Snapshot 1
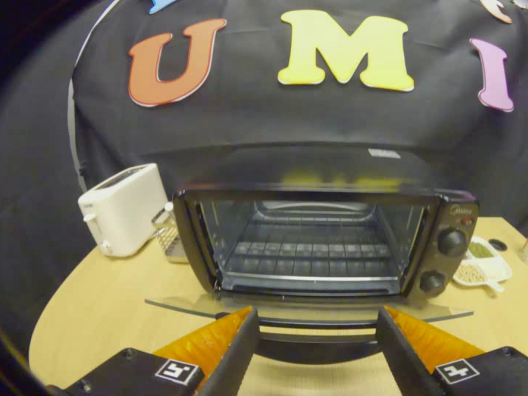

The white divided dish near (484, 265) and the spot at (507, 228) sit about 10.7 inches from each other.
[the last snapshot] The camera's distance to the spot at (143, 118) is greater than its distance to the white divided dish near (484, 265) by 13.9 inches.
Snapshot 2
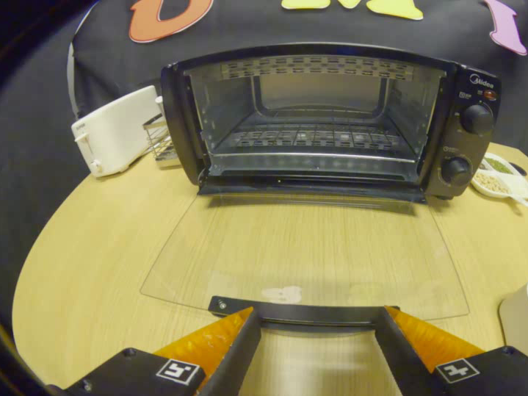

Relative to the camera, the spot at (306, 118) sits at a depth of 16.0 inches.
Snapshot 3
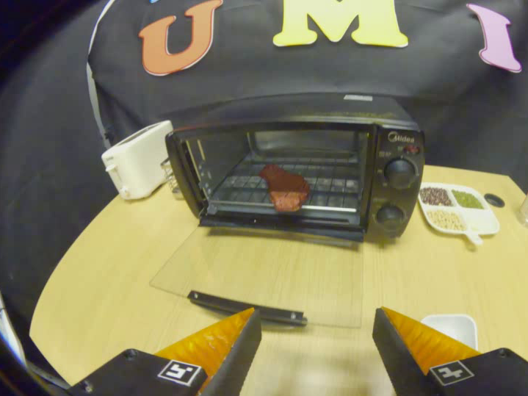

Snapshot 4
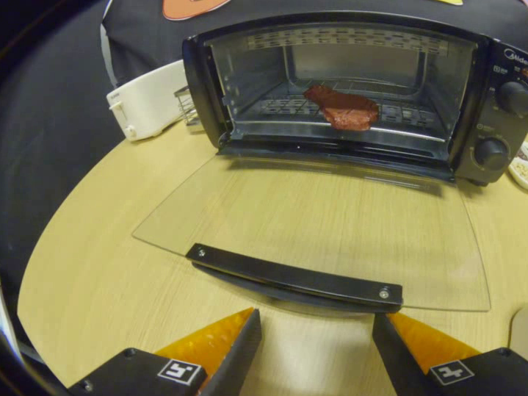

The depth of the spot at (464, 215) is 6.7 inches.
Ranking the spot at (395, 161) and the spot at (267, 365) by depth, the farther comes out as the spot at (395, 161).
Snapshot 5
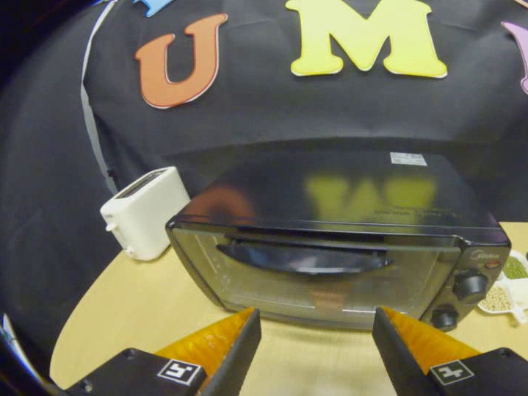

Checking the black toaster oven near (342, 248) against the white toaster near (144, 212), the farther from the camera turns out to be the white toaster.
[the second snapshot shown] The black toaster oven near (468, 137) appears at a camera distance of 6.6 inches.
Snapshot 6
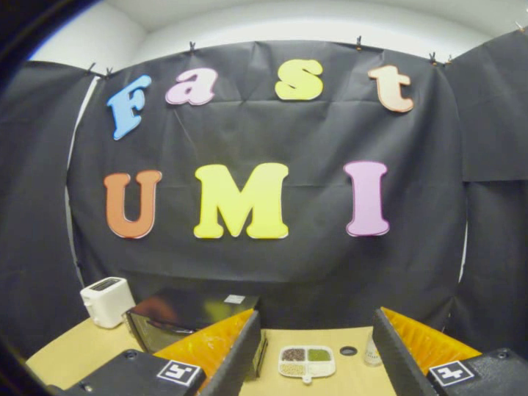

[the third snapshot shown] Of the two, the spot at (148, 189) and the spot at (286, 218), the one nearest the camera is the spot at (286, 218).
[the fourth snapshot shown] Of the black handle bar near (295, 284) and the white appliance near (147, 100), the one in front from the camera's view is the black handle bar.
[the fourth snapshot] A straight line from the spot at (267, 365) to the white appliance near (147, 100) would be 21.2 inches long.
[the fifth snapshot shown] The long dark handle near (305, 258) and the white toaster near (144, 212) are 16.8 inches apart.
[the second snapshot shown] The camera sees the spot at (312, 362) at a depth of 4.9 inches.
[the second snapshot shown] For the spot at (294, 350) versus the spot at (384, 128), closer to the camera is the spot at (294, 350).
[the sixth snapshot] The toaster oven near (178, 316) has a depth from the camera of 20.2 inches.
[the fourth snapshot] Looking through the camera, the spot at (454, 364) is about 1.7 inches away.
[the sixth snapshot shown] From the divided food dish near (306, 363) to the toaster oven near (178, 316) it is 14.9 inches.
